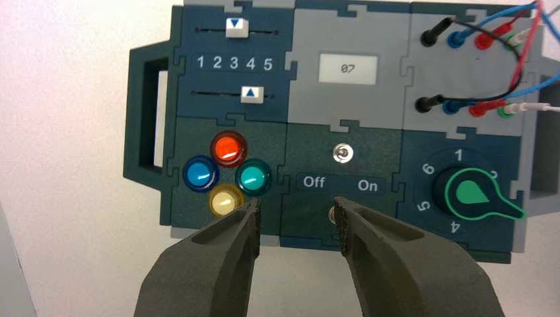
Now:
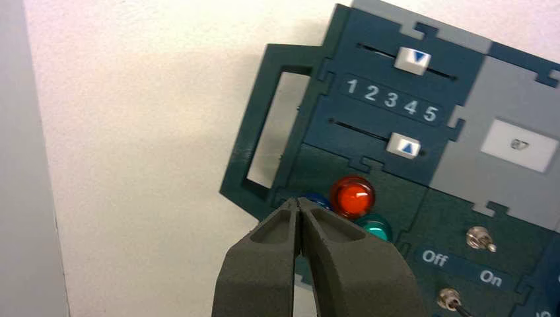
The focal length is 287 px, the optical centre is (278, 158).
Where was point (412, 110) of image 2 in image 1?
[252, 66]
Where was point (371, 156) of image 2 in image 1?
[233, 111]
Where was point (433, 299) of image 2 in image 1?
[326, 221]
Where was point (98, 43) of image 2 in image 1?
[21, 98]
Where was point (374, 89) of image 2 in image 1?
[218, 59]
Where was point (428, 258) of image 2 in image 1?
[309, 183]
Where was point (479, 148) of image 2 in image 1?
[317, 79]
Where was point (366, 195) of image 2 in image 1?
[238, 144]
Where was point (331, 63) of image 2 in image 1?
[180, 49]
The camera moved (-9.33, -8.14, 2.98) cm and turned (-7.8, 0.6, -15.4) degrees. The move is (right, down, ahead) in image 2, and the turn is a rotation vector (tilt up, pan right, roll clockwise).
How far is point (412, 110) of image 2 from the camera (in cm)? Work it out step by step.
Match in image 1: (252, 66)
Lens distortion: small
With the camera's turn undone = (252, 66) rotated by (7.8, -0.6, 15.4) degrees = (280, 17)
Disparity in x = 280 - 412 = -132 px
Pixels from centre = 280 - 278 = 2 px
Depth = (focal length · move right - pixels from centre · move ahead) / disparity = (287 · (-9.33) - 2 · 2.98) / (-132) = (-2677.71 - 5.96) / (-132) = -2683.67 / (-132) = 20.3 cm
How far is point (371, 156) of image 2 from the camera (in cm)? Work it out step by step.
Match in image 1: (233, 111)
Lens distortion: small
With the camera's turn undone = (233, 111) rotated by (7.8, -0.6, 15.4) degrees = (248, 59)
Disparity in x = 248 - 371 = -123 px
Pixels from centre = 248 - 278 = -30 px
Depth = (focal length · move right - pixels from centre · move ahead) / disparity = (287 · (-9.33) - (-30) · 2.98) / (-123) = (-2677.71 - (-89.4)) / (-123) = -2588.31 / (-123) = 21.0 cm
